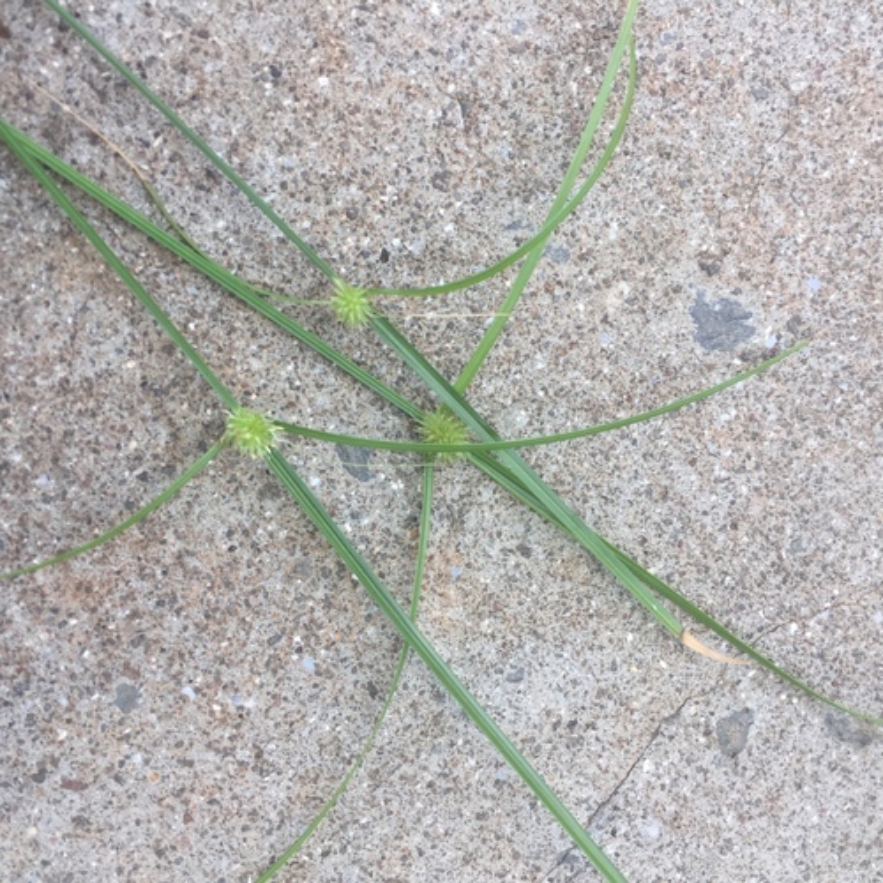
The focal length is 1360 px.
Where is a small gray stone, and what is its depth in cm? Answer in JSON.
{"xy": [719, 322], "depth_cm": 26.5}
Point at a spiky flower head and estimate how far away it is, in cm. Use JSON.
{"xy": [444, 431], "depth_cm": 25.2}
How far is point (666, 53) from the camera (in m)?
0.26
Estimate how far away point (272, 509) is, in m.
0.25
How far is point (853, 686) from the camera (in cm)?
27.1
